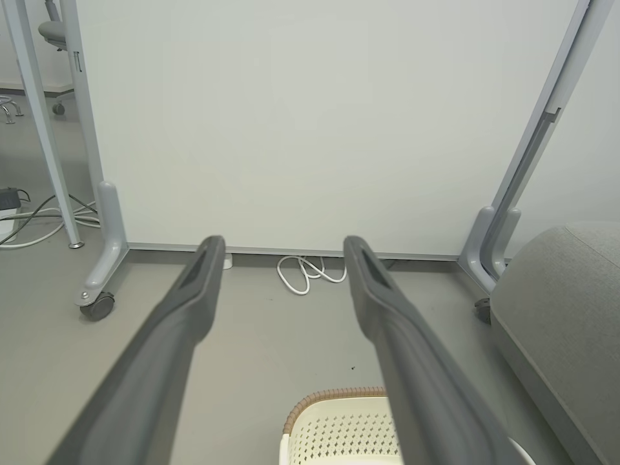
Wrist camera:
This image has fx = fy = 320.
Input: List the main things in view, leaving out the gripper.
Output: Whiteboard, basket, grey upholstered seat, cables, chair
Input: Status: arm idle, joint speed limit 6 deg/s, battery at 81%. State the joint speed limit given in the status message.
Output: 6 deg/s
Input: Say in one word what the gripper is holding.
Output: Nothing
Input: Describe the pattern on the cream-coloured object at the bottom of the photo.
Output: Rows of small holes
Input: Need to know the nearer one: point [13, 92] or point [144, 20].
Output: point [144, 20]
